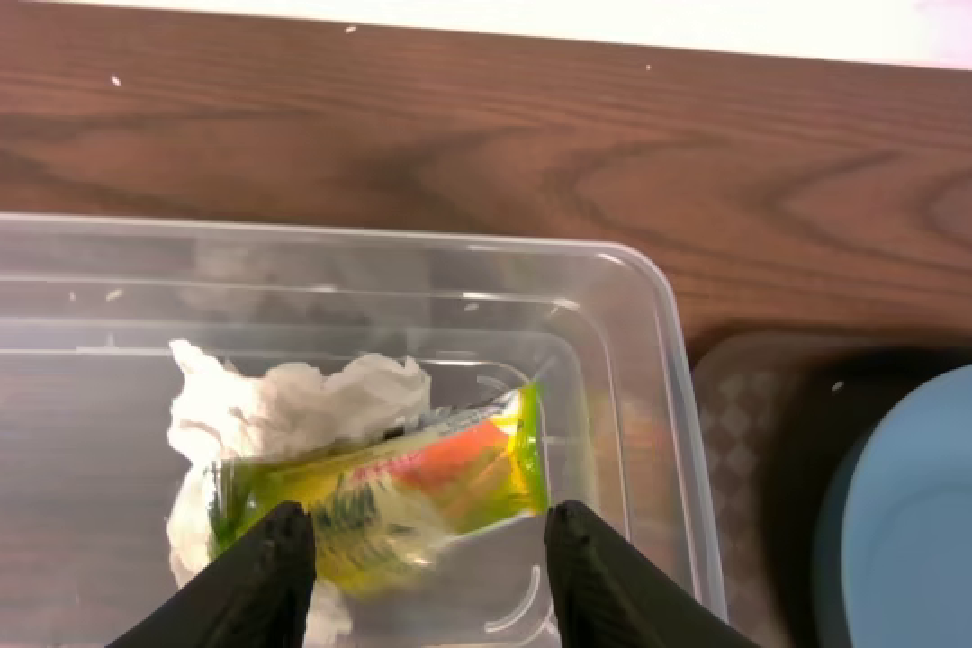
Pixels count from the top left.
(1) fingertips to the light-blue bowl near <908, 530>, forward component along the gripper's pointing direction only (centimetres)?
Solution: 12.0 centimetres
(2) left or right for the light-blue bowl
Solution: Right
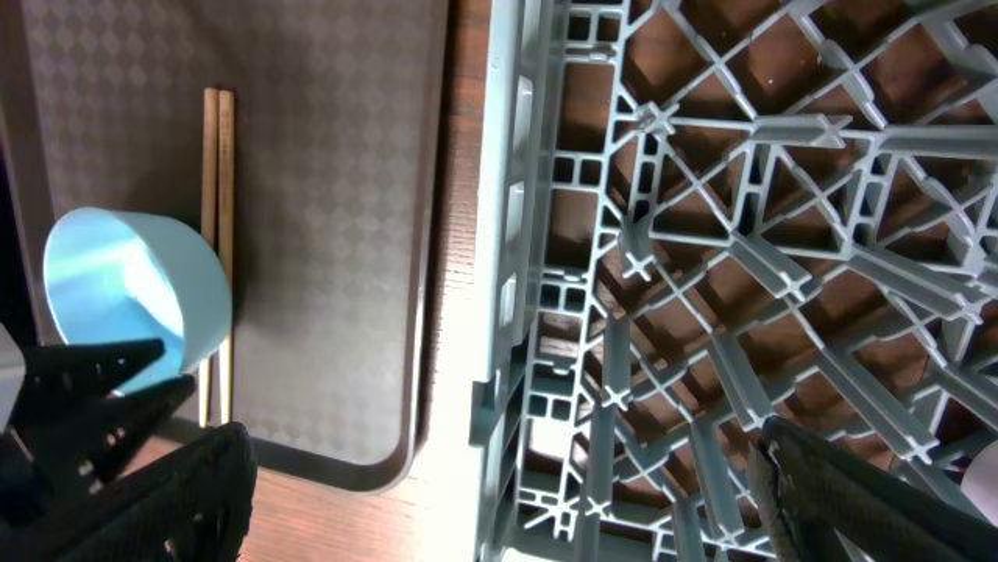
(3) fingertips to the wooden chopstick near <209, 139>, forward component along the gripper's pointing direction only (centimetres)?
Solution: 24.1 centimetres
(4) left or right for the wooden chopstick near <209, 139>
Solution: Left
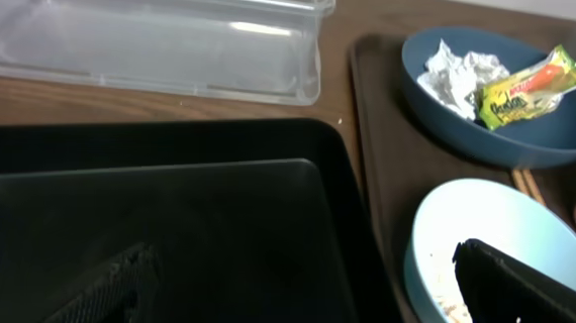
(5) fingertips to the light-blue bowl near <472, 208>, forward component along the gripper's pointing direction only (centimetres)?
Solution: 12.1 centimetres
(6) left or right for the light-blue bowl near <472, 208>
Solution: Right
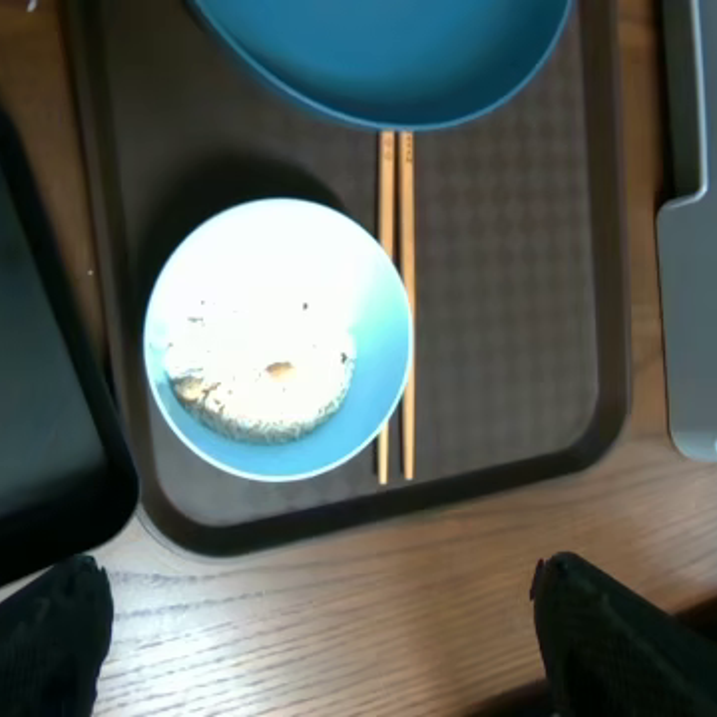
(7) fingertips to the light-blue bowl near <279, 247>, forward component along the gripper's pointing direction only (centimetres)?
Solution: 21.6 centimetres
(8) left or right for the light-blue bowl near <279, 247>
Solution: Left
